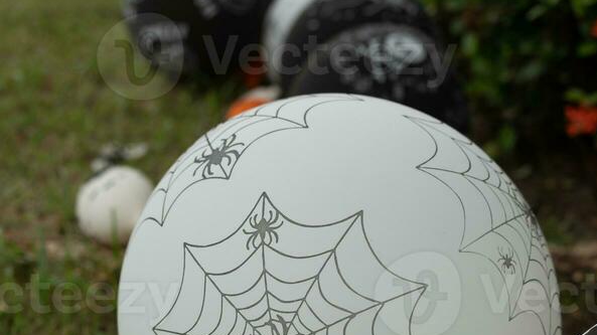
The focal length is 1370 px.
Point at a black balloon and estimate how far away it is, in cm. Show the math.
Location: (387, 70)
Endpoints: (310, 54), (459, 87)
Apparent size = sqrt((459 - 310)**2 + (87 - 54)**2) = 153 px
True size ~ 29.0 cm
Depth = focal length * true size / apparent size = 1370 * 29.0 / 153 = 259.7 cm
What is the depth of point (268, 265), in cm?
188.1
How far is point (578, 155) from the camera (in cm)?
309.6
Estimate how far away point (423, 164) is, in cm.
192.1
